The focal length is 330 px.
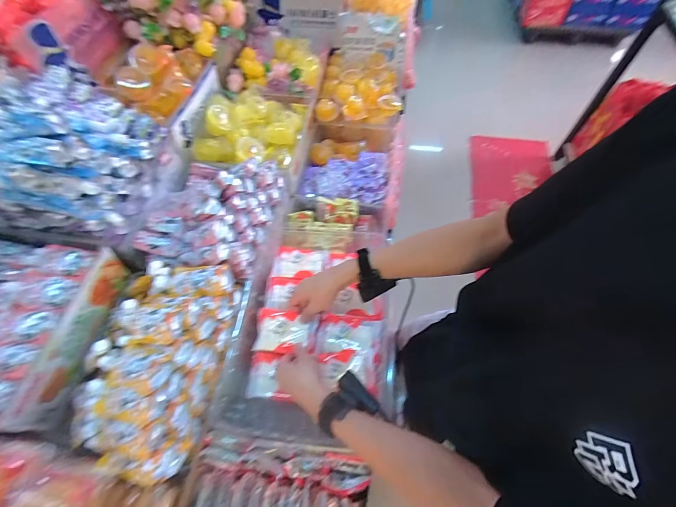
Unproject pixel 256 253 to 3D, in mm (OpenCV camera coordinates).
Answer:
(-166, -1, 667)

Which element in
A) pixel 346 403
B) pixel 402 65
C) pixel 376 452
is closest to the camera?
pixel 376 452

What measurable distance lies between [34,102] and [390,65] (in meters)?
0.951

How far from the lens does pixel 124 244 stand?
63.2 centimetres

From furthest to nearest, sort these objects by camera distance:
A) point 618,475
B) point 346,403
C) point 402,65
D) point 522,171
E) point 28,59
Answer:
point 522,171 > point 402,65 > point 28,59 > point 346,403 > point 618,475

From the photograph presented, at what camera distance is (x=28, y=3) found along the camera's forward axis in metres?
0.651

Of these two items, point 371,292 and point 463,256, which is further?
point 371,292

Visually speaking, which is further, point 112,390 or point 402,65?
point 402,65

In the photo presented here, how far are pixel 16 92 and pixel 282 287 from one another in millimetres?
597

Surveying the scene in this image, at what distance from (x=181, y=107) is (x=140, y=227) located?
1.063ft

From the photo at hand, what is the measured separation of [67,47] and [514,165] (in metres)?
2.005

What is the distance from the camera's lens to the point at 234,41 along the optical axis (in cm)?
92.8

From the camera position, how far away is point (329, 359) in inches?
22.45

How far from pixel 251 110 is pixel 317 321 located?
0.594 metres

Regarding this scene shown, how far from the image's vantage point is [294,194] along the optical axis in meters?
0.849

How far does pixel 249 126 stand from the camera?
0.839 metres

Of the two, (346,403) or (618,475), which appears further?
(346,403)

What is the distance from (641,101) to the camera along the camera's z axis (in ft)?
4.917

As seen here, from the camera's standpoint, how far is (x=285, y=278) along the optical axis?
2.154 ft

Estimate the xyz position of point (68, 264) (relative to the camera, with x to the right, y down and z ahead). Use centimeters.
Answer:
(-46.0, 1.9, 55.7)

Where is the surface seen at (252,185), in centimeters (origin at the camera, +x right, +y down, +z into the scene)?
(-18.5, -14.5, 70.4)

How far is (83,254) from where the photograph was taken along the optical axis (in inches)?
22.36

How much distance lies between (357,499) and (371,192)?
2.131 feet
